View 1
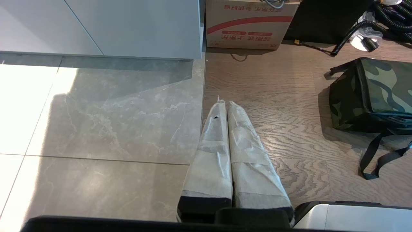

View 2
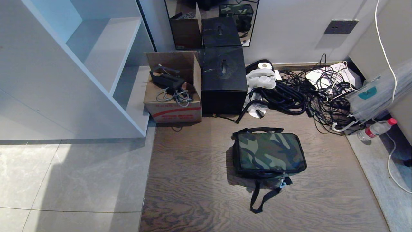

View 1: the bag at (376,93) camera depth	0.594 metres
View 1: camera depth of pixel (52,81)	0.829 metres
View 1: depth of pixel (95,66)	0.851 metres
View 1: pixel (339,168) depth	0.696 metres
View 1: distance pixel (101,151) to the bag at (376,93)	0.889 metres
